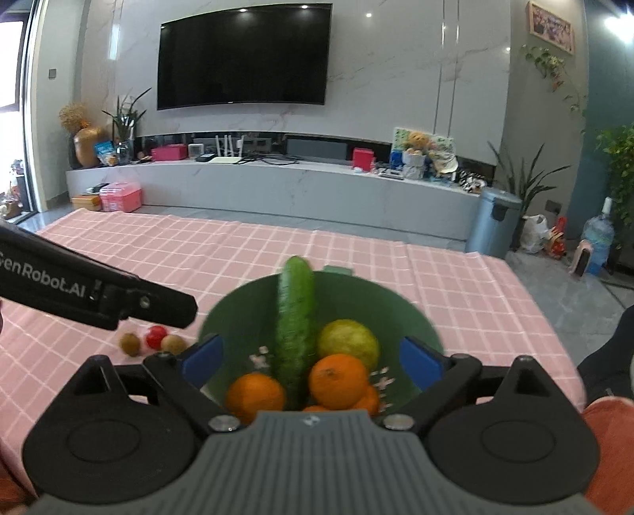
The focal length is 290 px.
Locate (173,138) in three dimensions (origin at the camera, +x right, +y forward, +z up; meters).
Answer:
(-1.041, 1.875, 0.970)

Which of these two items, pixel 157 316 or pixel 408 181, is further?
pixel 408 181

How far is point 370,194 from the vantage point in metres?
1.62

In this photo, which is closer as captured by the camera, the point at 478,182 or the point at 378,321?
the point at 378,321

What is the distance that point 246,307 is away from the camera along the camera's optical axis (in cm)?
27.0

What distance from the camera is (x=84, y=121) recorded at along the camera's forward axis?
5.799 feet

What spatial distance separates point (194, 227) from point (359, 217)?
1.26 meters

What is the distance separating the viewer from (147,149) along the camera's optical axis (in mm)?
1944

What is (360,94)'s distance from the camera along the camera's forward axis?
1.57 m

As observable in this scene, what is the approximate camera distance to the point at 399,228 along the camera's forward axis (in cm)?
169.5

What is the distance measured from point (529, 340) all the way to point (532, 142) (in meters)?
1.91

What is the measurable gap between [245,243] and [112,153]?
210.4cm

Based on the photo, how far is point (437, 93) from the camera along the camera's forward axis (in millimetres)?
1477

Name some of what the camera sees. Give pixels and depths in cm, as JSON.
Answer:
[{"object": "tablecloth", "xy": [357, 254], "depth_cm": 51.3}, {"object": "small red fruit", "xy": [155, 337], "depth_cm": 27.7}, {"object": "green bowl", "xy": [412, 317], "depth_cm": 25.4}]

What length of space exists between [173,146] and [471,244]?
6.657 feet

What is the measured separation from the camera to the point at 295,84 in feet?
4.97

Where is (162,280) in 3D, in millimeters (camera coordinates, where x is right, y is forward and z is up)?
(-225, 400, -17)

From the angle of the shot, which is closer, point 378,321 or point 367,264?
point 378,321
